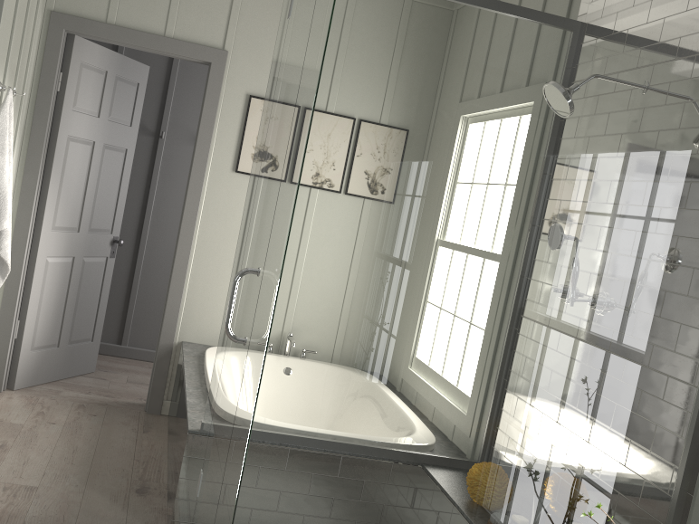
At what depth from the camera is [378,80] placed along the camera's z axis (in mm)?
1922

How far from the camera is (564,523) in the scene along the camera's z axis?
216 cm

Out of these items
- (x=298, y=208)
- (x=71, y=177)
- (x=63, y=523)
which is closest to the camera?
(x=298, y=208)

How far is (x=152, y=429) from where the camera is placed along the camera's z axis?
4463mm

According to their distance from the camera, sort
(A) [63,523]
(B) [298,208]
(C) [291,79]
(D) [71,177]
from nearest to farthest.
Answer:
(B) [298,208], (C) [291,79], (A) [63,523], (D) [71,177]

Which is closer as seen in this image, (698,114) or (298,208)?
(298,208)

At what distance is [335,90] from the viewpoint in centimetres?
190

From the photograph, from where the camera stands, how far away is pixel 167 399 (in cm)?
478

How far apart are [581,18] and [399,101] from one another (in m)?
0.51

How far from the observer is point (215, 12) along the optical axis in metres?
4.59

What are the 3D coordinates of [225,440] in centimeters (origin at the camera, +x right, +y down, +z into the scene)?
(-37, 53, 238)

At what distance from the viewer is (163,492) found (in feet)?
11.9

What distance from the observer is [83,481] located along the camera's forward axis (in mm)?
3544

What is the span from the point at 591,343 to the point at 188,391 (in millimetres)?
2112

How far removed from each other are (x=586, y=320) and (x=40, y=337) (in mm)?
3624

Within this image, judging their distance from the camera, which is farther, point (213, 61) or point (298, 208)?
point (213, 61)

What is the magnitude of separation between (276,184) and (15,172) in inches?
107

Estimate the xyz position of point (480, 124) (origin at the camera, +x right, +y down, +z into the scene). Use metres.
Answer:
(0.32, -0.34, 1.99)

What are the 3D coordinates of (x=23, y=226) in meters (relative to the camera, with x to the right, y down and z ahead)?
(-1.86, -0.20, 4.46)

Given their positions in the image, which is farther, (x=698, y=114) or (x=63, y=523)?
(x=63, y=523)

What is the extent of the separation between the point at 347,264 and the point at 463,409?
0.48 meters

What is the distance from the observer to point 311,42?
211 cm

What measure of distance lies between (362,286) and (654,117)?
869 mm
